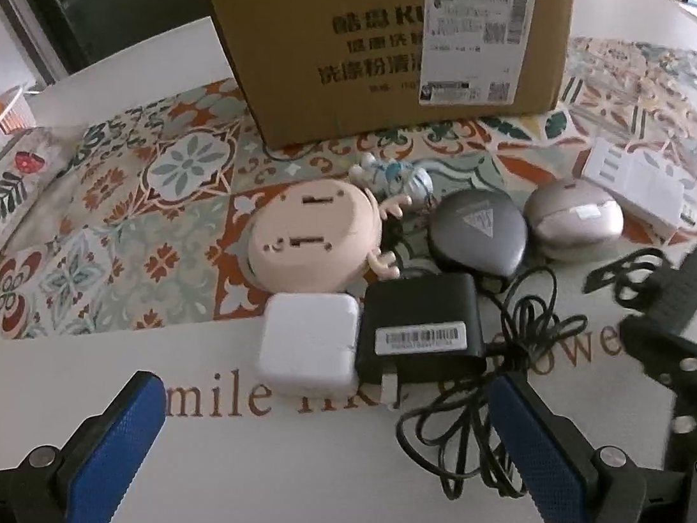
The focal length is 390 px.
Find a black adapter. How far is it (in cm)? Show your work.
Location: (417, 334)
Endpoints: (357, 347), (481, 328)
Size in the image = sqrt((481 - 357)^2 + (347 - 328)^2) = 125 px
Actual size: about 5.3 cm
Depth = focal length * actual size / size in the image = 390 * 5.3 / 125 = 16.5 cm
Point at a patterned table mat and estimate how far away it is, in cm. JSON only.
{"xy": [126, 225], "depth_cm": 28.6}
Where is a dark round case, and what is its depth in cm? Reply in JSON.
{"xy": [479, 232], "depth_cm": 18.3}
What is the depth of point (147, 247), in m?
0.265
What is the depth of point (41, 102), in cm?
57.3
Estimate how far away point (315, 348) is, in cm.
16.7
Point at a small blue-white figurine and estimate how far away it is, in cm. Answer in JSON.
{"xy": [395, 177], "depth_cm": 21.9}
